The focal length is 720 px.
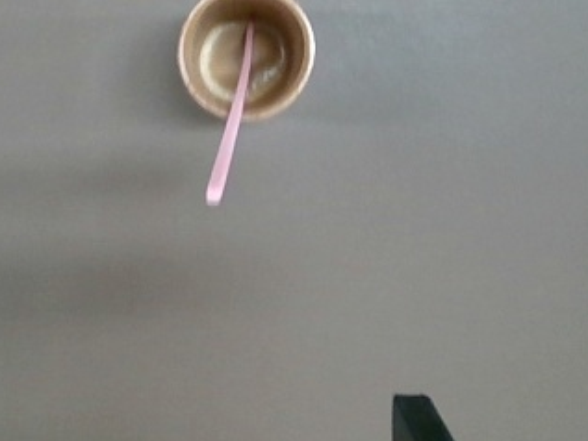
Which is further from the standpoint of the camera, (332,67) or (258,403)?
(258,403)

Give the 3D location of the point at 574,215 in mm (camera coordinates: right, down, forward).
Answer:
(217, -5, 581)

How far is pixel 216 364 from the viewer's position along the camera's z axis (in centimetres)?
58.1

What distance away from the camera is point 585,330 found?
59.9 cm

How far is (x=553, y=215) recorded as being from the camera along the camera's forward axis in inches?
22.82

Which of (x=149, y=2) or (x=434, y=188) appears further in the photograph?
(x=434, y=188)

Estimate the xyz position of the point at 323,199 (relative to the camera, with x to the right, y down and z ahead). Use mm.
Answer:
(22, -17, 563)

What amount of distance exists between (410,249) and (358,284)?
4.9 cm

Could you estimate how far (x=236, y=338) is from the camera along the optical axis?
578 millimetres

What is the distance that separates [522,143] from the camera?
22.32 inches

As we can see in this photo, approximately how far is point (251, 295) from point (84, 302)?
0.433 ft

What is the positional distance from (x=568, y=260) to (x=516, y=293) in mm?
48

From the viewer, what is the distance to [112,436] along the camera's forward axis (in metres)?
0.586

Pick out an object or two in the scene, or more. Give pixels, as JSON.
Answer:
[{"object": "chopstick", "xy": [227, 149]}]

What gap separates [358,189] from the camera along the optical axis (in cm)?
56.4

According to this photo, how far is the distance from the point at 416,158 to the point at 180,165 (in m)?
0.182

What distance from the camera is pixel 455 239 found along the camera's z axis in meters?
0.577
